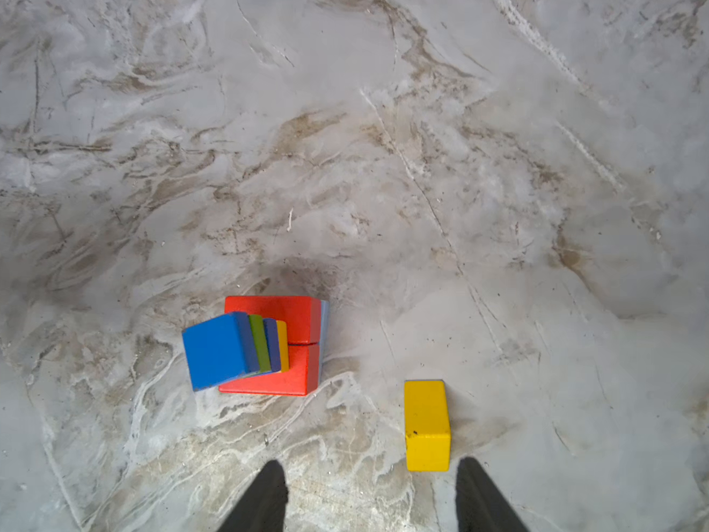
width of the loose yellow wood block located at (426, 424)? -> roughly 2.9cm
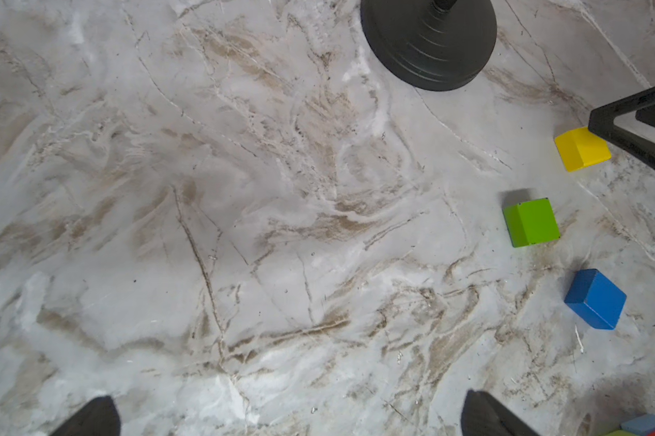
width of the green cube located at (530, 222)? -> roughly 3.4cm
